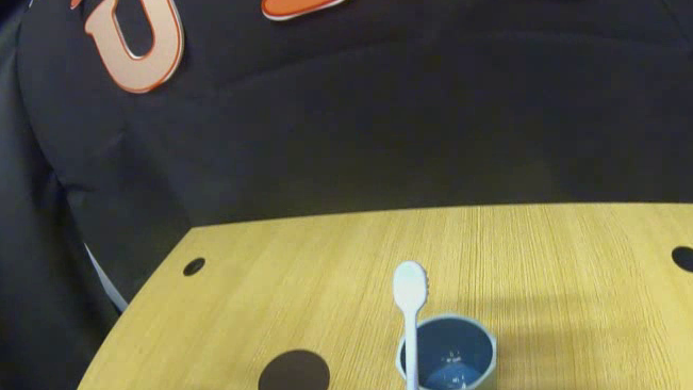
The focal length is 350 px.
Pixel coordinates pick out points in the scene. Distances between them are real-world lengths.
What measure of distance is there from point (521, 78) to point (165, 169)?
0.665 m

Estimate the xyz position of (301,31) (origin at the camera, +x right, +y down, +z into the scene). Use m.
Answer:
(-0.065, -0.237, 0.386)

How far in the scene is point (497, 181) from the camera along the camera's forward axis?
0.462 metres

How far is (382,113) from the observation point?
17.37 inches

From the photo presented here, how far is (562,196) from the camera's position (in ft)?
1.437

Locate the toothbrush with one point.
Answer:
[412,338]

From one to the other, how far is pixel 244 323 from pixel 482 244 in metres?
0.375

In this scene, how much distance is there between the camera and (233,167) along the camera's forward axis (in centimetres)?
59.8

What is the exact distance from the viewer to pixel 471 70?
36.1cm

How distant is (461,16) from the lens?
0.317m

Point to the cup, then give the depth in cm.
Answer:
(450, 361), 28.0 cm

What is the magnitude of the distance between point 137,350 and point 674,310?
0.823 metres

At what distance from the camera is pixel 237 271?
0.586 meters

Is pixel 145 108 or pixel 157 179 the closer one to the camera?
pixel 145 108

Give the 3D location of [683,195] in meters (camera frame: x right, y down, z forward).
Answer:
(0.505, -0.036, 0.333)

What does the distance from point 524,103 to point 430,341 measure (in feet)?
1.073

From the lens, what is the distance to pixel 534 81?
339mm

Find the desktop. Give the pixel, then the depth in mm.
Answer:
[631,370], 199 mm

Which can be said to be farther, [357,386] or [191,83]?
[191,83]

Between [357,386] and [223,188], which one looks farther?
[223,188]
